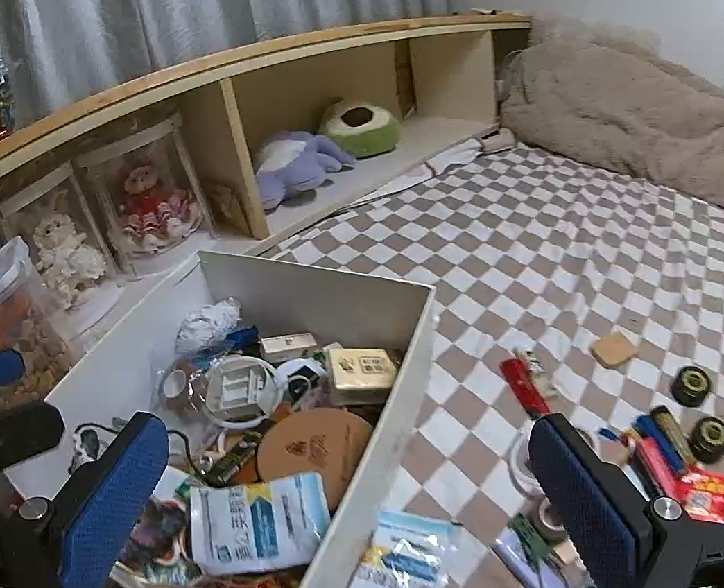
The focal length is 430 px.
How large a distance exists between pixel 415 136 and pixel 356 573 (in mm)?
906

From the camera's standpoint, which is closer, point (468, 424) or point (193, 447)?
point (193, 447)

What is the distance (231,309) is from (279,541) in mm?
269

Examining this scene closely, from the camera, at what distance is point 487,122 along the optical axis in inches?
38.82

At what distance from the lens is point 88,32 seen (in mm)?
547

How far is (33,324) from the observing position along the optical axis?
0.31m

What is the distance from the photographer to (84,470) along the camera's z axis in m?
0.08

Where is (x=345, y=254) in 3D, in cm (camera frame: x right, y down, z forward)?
(-2.3, -5.7, 62.0)

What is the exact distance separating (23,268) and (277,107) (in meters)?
0.66

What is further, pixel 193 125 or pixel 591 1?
pixel 591 1

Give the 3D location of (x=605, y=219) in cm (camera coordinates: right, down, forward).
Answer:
(42.0, -12.8, 64.8)

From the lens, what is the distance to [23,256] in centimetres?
31.3

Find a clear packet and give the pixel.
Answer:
[403,573]

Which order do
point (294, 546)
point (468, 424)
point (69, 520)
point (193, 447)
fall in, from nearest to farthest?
point (69, 520) < point (294, 546) < point (193, 447) < point (468, 424)

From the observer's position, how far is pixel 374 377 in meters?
0.37

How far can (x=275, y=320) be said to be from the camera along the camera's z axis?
0.46 m

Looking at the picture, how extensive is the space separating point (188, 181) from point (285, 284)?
285mm

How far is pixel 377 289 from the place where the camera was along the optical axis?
0.38 meters

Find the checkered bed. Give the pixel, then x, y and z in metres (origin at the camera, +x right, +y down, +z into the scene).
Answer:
[590, 261], at (0.336, -0.047, 0.566)
